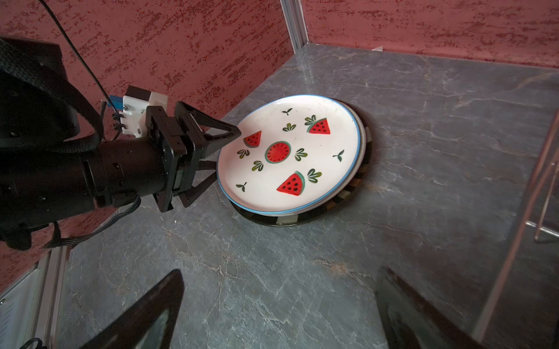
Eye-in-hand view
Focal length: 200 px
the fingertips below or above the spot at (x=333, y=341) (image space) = above
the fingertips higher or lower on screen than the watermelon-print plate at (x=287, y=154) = lower
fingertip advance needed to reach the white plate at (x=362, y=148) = 160 mm
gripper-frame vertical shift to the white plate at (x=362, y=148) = up 3 mm
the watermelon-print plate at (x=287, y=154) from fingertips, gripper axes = right 20 mm, down 23 mm, forward 204 mm
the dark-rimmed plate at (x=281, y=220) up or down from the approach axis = down
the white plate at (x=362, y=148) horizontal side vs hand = right
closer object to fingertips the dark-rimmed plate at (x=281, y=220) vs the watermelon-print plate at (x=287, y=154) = the dark-rimmed plate
